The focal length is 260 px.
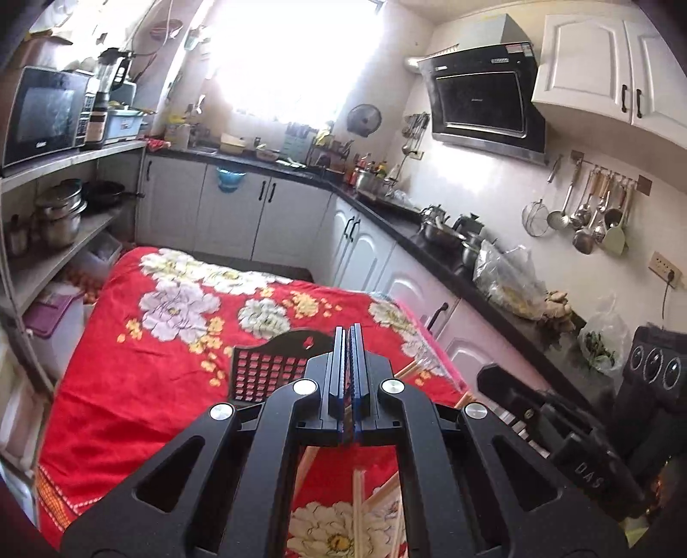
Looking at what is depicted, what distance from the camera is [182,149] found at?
1261mm

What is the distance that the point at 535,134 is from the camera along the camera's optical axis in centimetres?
82.2

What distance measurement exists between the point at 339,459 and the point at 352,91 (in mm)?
2337

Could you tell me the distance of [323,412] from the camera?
0.237 ft

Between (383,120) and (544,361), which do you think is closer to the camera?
(544,361)

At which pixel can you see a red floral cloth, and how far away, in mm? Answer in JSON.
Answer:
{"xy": [180, 305], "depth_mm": 439}

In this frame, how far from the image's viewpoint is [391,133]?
2.071 meters

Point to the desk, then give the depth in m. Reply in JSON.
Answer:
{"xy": [129, 386], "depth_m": 0.255}

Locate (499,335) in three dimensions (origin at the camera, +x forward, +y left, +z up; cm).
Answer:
(55.4, -38.2, -15.1)

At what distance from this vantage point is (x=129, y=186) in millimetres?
1137

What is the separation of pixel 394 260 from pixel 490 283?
0.441m

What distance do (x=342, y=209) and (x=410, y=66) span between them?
61.04 inches

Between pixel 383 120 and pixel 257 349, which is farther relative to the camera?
pixel 383 120

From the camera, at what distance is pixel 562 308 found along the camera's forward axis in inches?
22.36

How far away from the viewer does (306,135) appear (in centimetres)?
190.7

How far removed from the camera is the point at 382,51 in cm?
169.0

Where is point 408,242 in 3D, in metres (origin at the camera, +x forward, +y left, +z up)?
(0.908, -0.228, 0.111)

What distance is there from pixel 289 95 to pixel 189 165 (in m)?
1.058

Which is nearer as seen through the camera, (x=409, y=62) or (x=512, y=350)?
(x=512, y=350)
